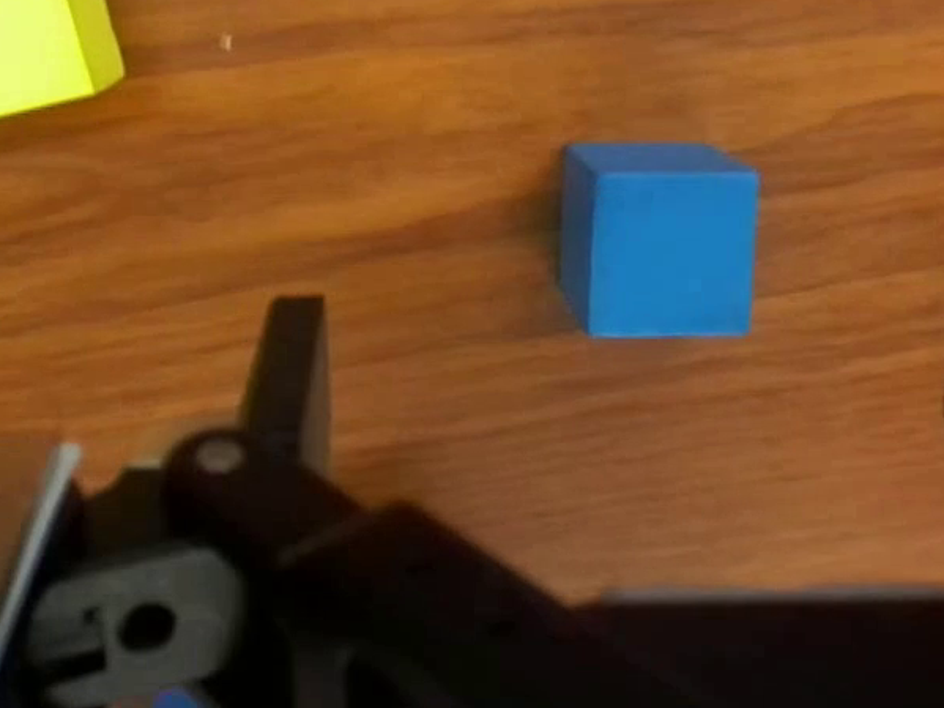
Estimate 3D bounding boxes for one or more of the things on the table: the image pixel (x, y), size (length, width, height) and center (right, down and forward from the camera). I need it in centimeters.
- blue block: [657, 240]; [3.0, 3.0, 3.5]; [3.0, -2.4, 20.7] cm

